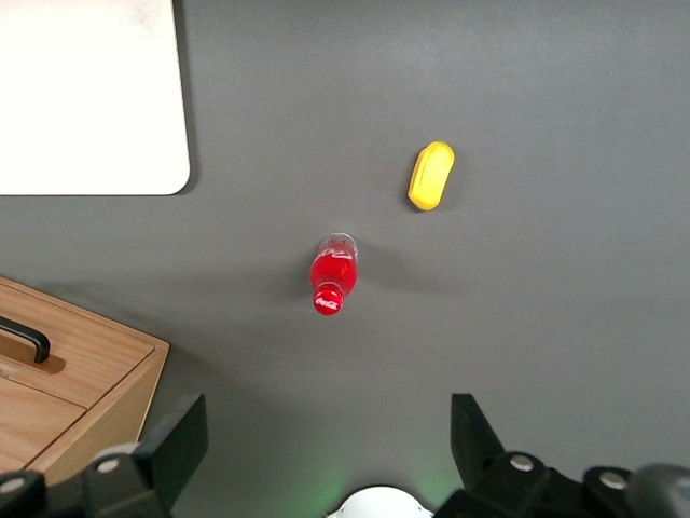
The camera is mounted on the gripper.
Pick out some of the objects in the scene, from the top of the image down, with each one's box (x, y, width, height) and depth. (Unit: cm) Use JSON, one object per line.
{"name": "white board", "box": [0, 0, 190, 194], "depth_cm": 50.6}
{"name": "red bottle", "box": [310, 233, 47, 83], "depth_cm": 42.4}
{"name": "wooden drawer box", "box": [0, 277, 168, 206], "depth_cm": 46.8}

